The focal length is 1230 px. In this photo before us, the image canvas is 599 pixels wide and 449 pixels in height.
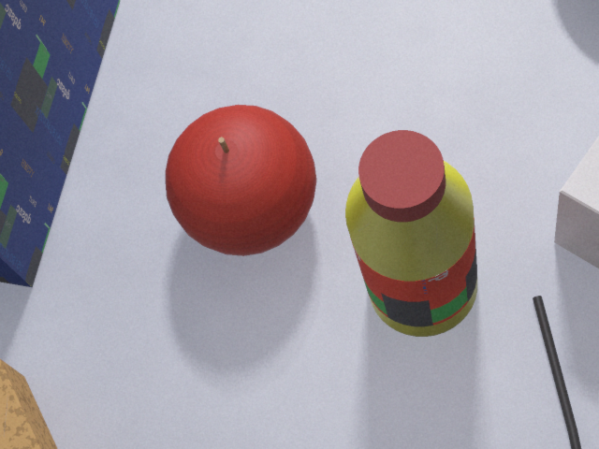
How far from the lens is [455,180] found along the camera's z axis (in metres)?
0.45

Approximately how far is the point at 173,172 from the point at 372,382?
0.407 ft

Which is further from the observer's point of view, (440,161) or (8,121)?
(8,121)

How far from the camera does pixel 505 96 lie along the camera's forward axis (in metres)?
0.57

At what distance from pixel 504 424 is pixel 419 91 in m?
0.16

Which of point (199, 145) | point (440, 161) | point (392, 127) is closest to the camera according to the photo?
point (440, 161)

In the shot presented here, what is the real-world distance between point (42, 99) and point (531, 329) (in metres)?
0.24

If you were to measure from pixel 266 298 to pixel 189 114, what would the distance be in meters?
0.10

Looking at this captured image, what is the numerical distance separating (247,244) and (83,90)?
0.13 meters

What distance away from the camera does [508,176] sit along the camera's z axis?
0.56 m

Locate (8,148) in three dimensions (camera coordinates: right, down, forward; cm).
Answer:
(-12.4, -3.3, 52.7)

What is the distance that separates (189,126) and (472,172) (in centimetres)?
13.0

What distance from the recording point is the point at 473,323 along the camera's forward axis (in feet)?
1.75

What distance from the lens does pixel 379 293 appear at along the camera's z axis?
496 mm

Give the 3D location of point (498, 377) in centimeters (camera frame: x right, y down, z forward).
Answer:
(8.4, 6.5, 52.2)

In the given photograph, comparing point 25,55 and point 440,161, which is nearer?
point 440,161

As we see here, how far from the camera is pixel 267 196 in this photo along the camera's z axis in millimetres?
512

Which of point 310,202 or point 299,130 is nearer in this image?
point 310,202

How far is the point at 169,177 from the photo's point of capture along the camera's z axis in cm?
52.7

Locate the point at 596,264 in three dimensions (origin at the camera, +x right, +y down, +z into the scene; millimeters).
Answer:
(128, 17, 529)

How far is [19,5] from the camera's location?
517 millimetres

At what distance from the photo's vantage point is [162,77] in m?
0.60

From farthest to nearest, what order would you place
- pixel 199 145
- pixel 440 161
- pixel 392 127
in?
1. pixel 392 127
2. pixel 199 145
3. pixel 440 161
